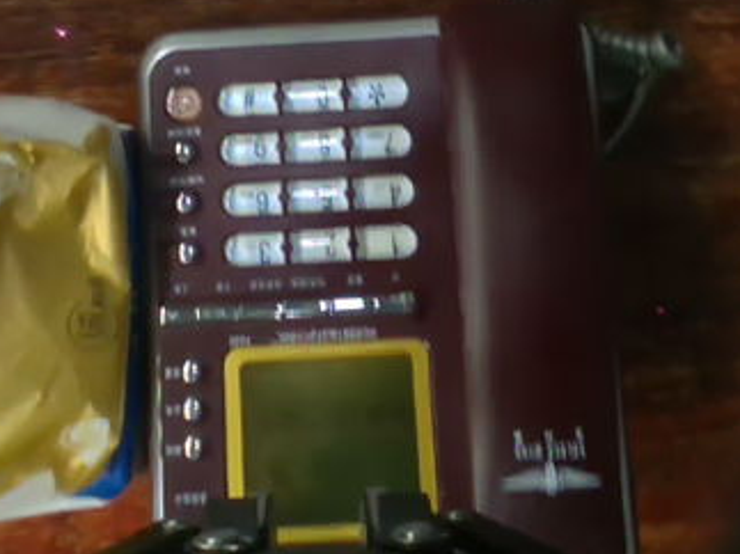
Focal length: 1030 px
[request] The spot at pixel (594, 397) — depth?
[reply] The camera is 36.4 cm from the spot at pixel (594, 397).
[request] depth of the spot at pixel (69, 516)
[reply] That's 42.0 cm.
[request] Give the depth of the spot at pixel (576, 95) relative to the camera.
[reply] It's 36.2 cm away.
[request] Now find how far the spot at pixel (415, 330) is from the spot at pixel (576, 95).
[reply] About 10.0 cm.
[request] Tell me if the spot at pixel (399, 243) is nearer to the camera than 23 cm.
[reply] No.
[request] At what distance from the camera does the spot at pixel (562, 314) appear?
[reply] 36.4 cm from the camera.
